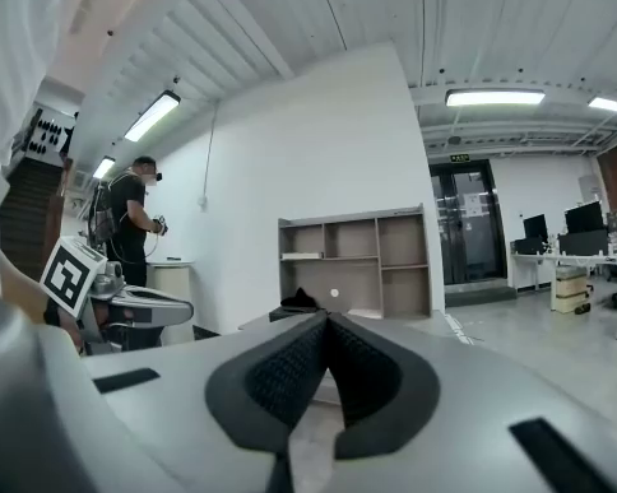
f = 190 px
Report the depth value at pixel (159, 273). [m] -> 1.42
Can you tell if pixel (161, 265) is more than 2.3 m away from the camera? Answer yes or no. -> No.
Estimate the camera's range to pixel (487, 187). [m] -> 2.75
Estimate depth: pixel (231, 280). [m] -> 1.61
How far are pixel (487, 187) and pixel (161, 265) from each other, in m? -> 5.06
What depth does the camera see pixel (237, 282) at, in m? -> 1.58
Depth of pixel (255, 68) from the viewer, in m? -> 1.51
